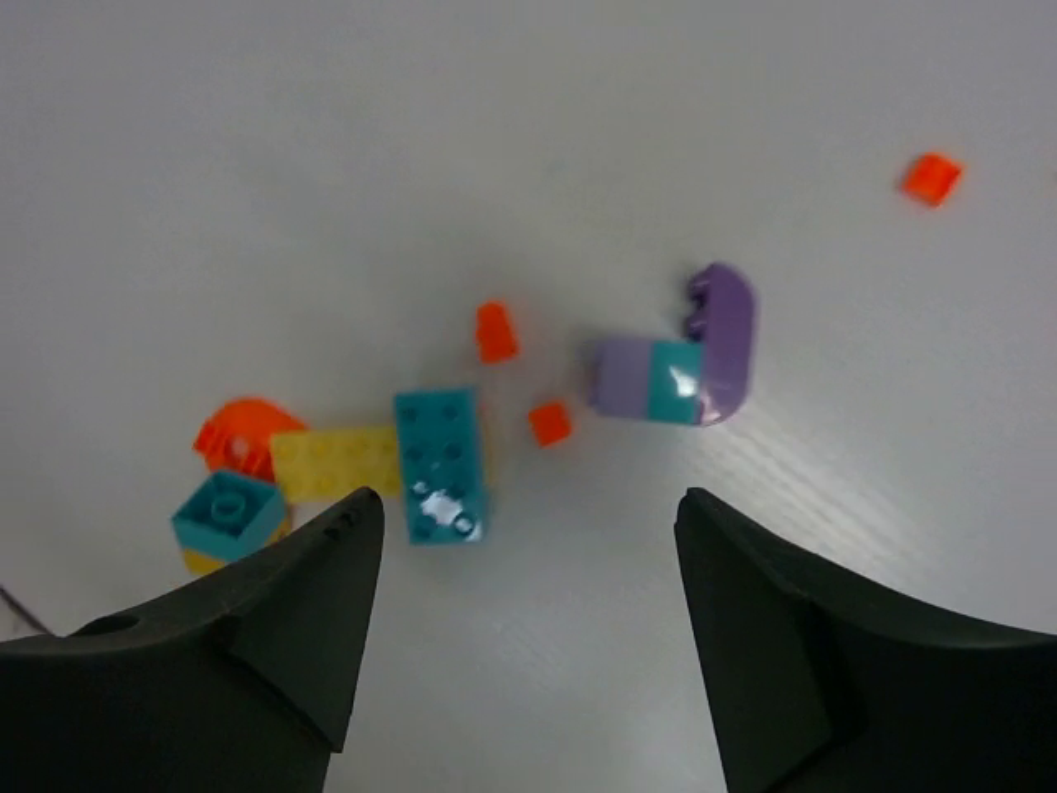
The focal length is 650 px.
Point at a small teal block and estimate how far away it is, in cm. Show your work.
Location: (233, 512)
Edge pixels: (198, 551), (262, 483)
Span in pixels = sqrt((262 - 198)**2 + (551 - 483)**2) = 93 px
Actual span ~ 3.7 cm
Depth = focal length * actual span / span in pixels = 650 * 3.7 / 93 = 25.9 cm
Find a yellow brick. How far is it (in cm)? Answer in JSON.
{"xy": [321, 466], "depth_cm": 28.4}
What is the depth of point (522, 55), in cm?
28.0
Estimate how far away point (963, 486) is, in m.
0.264
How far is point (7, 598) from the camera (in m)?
0.323
